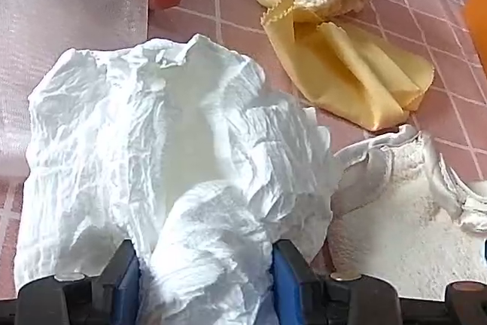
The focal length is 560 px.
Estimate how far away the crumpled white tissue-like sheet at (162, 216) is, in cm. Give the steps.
Physical span ≈ 8.1 cm
Endpoints: (23, 204), (326, 231)
Span in the image = √((326 − 23)² + (231 − 204)²) = 304 px
Depth = focal length × physical span ÷ span in the image = 560 × 8.1 ÷ 304 = 14.9 cm
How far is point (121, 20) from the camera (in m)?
0.232
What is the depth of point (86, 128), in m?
0.145
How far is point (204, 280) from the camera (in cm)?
11.6
